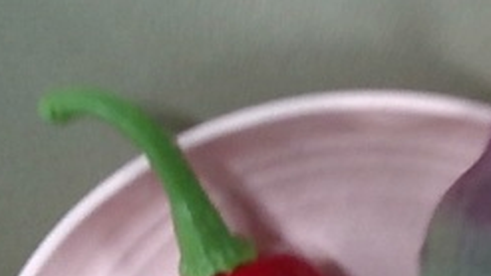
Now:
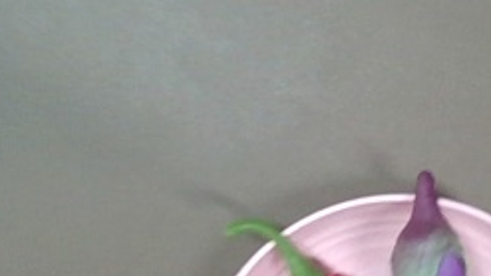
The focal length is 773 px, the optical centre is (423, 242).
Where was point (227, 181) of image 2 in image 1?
out of view
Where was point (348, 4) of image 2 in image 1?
out of view
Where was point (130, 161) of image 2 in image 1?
out of view
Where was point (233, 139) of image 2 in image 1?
out of view
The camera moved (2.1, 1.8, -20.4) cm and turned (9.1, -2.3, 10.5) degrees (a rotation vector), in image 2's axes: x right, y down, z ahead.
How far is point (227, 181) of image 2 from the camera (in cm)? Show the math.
In image 1: out of view, so can't triangulate
Depth by eye ≈ 39.5 cm
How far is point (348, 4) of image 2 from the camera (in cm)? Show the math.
In image 1: out of view, so can't triangulate
Depth by eye ≈ 38.9 cm
